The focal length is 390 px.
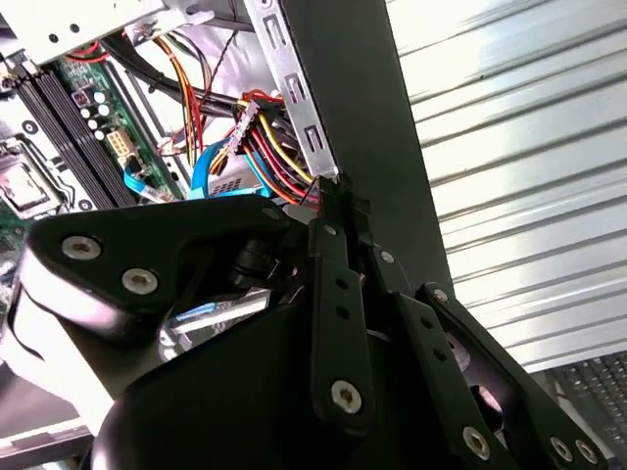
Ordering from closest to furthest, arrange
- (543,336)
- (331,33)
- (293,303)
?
(293,303)
(331,33)
(543,336)

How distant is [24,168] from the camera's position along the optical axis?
329 mm

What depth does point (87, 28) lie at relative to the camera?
152mm

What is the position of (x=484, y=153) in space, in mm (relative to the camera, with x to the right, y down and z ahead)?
(156, -72, 349)

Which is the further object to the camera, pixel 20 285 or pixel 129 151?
pixel 129 151

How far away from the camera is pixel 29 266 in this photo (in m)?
0.065

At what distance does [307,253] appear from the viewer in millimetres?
109

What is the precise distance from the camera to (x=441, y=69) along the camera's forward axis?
1.030 feet

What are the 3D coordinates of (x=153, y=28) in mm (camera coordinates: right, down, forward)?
(-101, -130, 245)

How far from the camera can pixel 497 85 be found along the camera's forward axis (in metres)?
0.320

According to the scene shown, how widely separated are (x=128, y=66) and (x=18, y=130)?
0.491 ft

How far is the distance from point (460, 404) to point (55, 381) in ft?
0.250

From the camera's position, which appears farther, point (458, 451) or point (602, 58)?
point (602, 58)

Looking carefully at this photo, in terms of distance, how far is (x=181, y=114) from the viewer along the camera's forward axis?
0.323 metres

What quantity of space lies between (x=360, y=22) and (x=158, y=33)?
16.3cm

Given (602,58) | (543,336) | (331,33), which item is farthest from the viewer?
(543,336)

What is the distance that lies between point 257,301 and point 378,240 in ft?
0.277

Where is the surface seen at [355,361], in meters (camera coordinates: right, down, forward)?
(0.008, 0.024, 0.071)

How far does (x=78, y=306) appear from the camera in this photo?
0.065 metres

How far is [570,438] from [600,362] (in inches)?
21.17

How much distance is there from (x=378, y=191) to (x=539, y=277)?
32.9 cm

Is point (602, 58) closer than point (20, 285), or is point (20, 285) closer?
point (20, 285)

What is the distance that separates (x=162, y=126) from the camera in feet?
1.070
